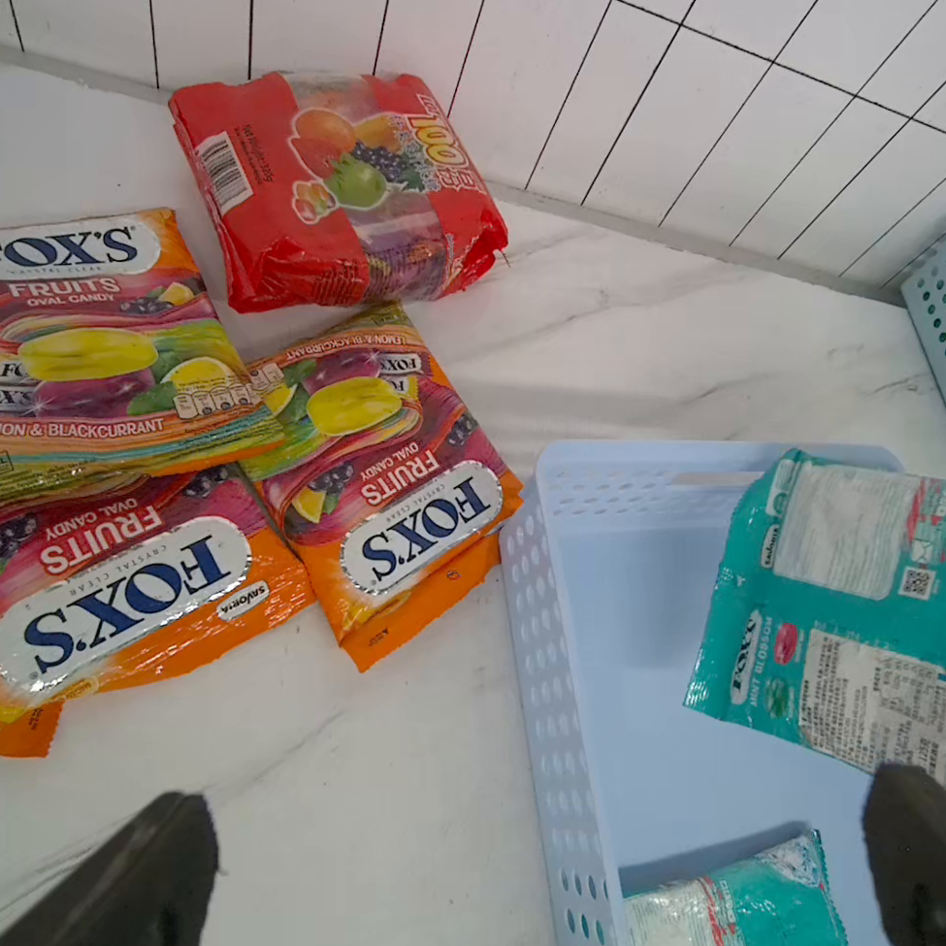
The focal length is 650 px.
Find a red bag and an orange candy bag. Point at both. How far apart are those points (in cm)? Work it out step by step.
Red bag: at (349, 204), depth ~ 36.5 cm
Orange candy bag: at (388, 486), depth ~ 33.6 cm
Offset across the image ~ 14.9 cm
Depth offset = 36.5 - 33.6 = 2.9 cm
Straight-line distance = sqrt(offset across the image**2 + depth offset**2) = sqrt(14.9**2 + 2.9**2) = 15.2 cm
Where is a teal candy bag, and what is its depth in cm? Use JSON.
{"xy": [906, 603], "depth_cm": 26.4}
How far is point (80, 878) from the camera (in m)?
0.067
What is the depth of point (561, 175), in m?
0.500
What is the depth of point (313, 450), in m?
0.334
